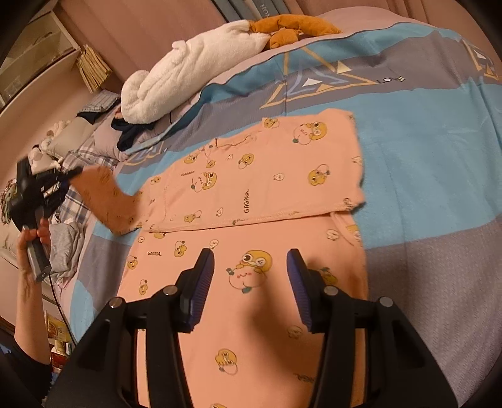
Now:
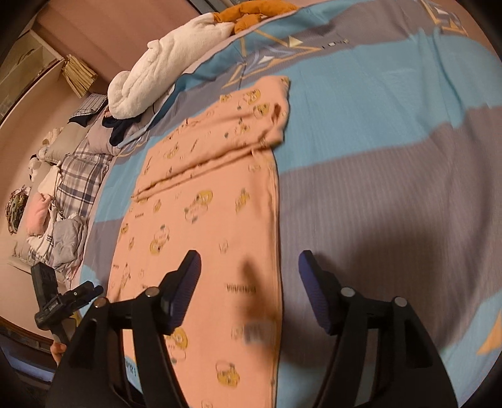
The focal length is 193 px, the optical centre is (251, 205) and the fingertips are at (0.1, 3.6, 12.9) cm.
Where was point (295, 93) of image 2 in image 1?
[365, 136]
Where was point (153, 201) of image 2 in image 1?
[175, 241]
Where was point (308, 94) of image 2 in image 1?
[381, 141]
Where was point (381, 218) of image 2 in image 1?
[460, 306]
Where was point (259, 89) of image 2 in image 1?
[324, 123]
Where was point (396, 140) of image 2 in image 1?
[475, 223]
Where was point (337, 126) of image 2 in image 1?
[422, 195]
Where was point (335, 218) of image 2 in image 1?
[427, 309]
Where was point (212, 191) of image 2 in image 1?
[271, 255]
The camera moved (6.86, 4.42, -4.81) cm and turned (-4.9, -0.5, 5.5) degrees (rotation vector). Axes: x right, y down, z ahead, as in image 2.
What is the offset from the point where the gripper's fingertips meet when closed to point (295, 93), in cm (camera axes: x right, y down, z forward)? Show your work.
Same point in image 1: (365, 136)
Lens distortion: too large to triangulate
Estimated depth ~ 22.8 cm
Right of the camera ~ 6.0 cm
Down from the camera ~ -15.3 cm
From the fingertips = (right, down, depth) - fingertips = (6.0, -15.3, 22.8) - (0.1, 3.6, 12.9) = (5.9, -18.9, 9.9) cm
Would the fingertips close on that exact spot? no
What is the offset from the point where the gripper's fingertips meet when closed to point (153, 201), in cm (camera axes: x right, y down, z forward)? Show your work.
Same point in image 1: (175, 241)
Lens distortion: too large to triangulate
Estimated depth ~ 30.1 cm
Right of the camera ~ -16.9 cm
Down from the camera ~ -0.6 cm
From the fingertips = (right, down, depth) - fingertips = (-16.9, -0.6, 30.1) - (0.1, 3.6, 12.9) = (-17.0, -4.2, 17.2) cm
Would the fingertips close on that exact spot? no
